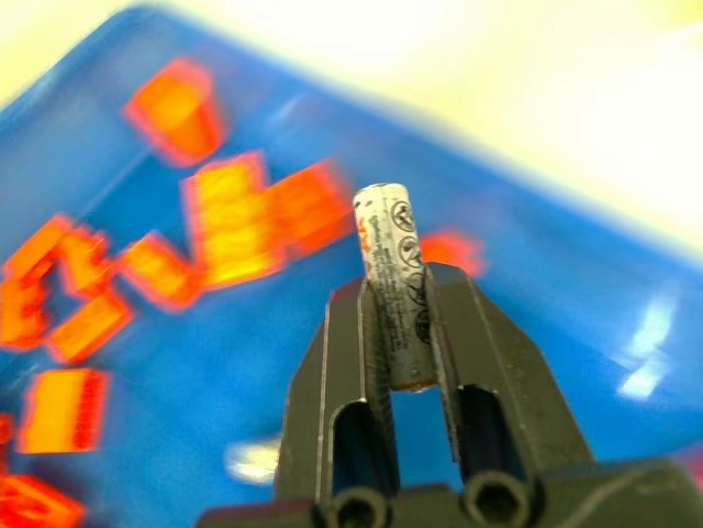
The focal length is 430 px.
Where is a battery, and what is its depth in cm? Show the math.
Pixel: (389, 239)
Opposite edges: (379, 183), (416, 390)
Size in the image = √((416 − 379)² + (390 − 183)²) = 210 px
True size ≈ 4.9 cm
Distance from the camera = focal length × true size / size in the image = 430 × 4.9 / 210 = 10.0 cm
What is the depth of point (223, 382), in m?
0.184
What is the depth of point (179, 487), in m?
0.169
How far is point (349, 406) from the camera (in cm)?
6.3
